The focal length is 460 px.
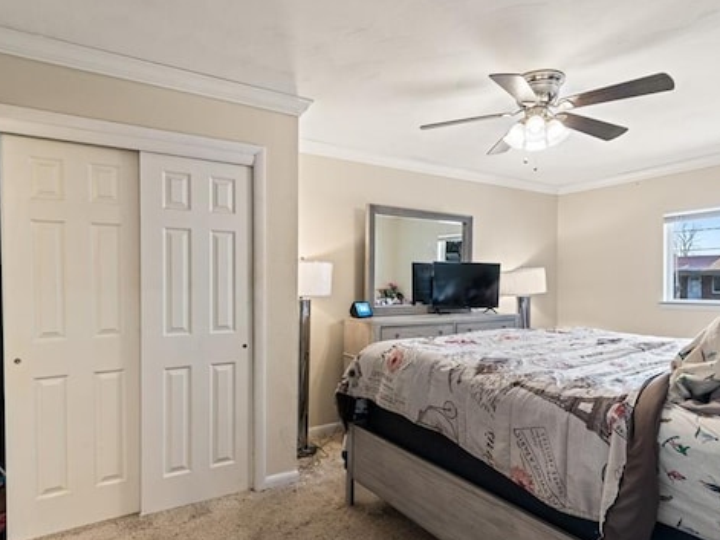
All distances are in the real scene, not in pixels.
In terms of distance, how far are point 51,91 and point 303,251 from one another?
1989mm

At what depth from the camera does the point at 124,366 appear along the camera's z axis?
2.56m

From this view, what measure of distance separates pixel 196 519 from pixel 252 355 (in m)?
0.93

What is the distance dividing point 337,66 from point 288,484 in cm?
250

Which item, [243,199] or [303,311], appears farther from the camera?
[303,311]

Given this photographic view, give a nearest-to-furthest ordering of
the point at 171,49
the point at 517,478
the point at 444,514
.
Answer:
the point at 517,478 → the point at 444,514 → the point at 171,49

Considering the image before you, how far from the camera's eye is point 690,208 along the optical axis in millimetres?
4269

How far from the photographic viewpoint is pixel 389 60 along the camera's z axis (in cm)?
246

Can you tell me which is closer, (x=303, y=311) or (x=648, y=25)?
(x=648, y=25)

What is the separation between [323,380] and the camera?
3.95 meters

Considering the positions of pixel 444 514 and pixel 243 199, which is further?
pixel 243 199

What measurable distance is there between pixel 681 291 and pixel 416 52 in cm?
376

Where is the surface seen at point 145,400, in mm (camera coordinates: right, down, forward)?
(-1178, 721, 2574)

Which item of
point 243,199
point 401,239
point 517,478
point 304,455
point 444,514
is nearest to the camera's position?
point 517,478

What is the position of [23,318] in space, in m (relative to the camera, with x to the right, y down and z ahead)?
(-1.66, 0.25, 2.34)

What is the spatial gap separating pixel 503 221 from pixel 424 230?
116cm

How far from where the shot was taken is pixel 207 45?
2349 mm

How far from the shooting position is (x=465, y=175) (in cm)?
479

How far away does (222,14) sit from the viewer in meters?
2.08

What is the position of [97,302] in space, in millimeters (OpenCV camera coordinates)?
(-1391, 174, 2496)

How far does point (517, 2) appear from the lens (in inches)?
75.8

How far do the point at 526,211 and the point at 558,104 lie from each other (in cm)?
290

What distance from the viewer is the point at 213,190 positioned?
9.14 ft
